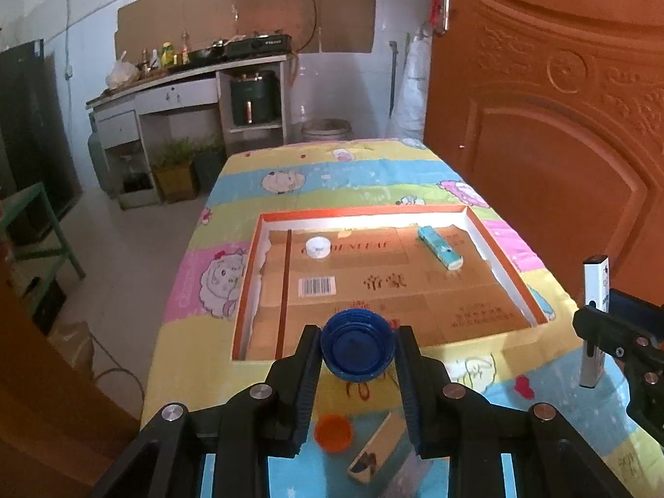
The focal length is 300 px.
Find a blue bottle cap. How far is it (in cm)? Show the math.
Location: (358, 345)
Edge pixels: (355, 383), (360, 308)
Apparent size = √((360 − 355)² + (383 − 308)²) = 75 px
True size ≈ 3.1 cm
Depth = focal length × true size ÷ apparent size = 300 × 3.1 ÷ 75 = 12.4 cm
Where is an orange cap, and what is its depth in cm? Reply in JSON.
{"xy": [333, 432], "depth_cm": 20.2}
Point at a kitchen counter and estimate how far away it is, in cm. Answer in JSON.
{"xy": [186, 84], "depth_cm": 111.3}
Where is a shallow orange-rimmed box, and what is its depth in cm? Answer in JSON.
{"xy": [249, 274], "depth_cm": 31.2}
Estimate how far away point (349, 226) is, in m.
0.418
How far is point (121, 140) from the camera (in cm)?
119.6
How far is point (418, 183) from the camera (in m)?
0.544
